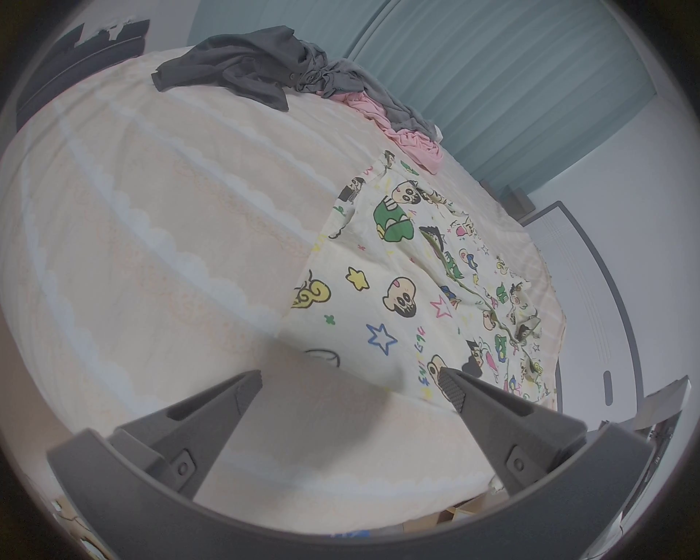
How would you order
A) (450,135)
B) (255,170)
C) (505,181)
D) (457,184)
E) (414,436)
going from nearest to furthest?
1. (414,436)
2. (255,170)
3. (457,184)
4. (450,135)
5. (505,181)

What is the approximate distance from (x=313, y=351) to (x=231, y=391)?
0.056m

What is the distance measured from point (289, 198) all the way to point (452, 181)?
2.021ft

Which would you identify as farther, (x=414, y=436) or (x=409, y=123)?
(x=409, y=123)

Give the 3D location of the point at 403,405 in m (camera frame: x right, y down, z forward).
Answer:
(0.043, 0.098, 0.128)

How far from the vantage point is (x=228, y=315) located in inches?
3.79

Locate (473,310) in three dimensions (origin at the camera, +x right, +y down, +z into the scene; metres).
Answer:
(0.173, 0.043, 0.231)

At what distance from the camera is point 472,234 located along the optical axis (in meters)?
0.366

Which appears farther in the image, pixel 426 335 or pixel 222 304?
pixel 426 335

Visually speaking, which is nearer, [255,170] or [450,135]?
[255,170]

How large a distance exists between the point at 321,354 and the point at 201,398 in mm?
74

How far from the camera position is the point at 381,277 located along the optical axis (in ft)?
0.553

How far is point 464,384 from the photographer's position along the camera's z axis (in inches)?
2.57

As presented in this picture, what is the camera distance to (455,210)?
338mm

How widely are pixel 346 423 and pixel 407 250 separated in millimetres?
163

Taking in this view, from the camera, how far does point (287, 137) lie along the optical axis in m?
0.192

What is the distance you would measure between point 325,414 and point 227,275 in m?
0.105

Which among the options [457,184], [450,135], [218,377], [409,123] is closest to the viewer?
[218,377]

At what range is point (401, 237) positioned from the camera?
182 mm

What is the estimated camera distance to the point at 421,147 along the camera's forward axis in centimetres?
38.7

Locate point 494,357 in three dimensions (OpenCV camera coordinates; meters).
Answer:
(0.221, 0.118, 0.230)

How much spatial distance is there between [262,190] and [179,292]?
0.104 meters

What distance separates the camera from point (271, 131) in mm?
183
